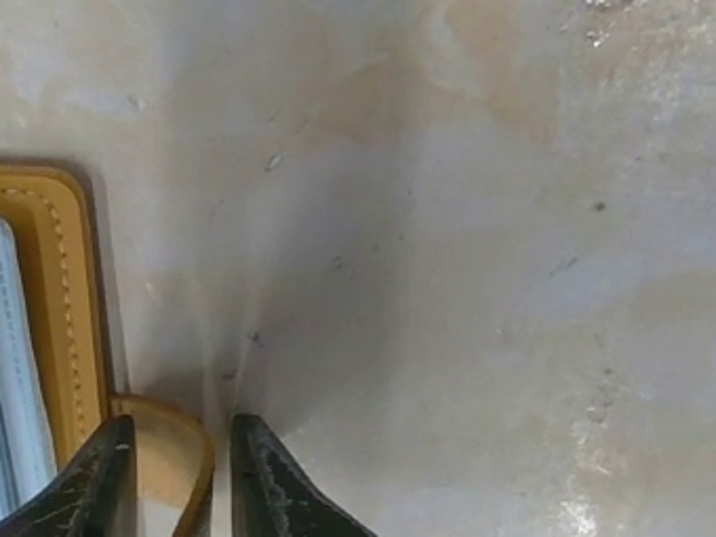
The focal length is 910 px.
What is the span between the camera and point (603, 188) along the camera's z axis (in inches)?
4.86

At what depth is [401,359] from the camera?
5.46 inches

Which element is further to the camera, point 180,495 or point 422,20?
point 180,495

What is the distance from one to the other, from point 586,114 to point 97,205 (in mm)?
67

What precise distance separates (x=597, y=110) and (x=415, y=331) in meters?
0.040

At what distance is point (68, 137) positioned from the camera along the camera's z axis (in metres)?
0.124

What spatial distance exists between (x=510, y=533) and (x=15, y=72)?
10.6cm

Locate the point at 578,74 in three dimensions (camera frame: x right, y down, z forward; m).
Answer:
(0.026, -0.023, 0.117)

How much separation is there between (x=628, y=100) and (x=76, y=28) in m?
0.070

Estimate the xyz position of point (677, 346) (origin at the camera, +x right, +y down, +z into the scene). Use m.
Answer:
(0.043, 0.011, 0.135)

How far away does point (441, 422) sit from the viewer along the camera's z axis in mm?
144

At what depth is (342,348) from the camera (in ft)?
0.455

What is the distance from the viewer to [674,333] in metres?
0.133

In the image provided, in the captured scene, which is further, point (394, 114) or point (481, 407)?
point (481, 407)

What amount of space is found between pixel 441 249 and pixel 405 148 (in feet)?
0.052

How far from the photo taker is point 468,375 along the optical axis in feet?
0.457

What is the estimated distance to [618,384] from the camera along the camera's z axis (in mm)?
138

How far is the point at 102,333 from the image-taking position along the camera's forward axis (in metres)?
0.137

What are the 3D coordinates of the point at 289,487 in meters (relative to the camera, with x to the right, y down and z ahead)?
(-0.008, 0.026, 0.107)
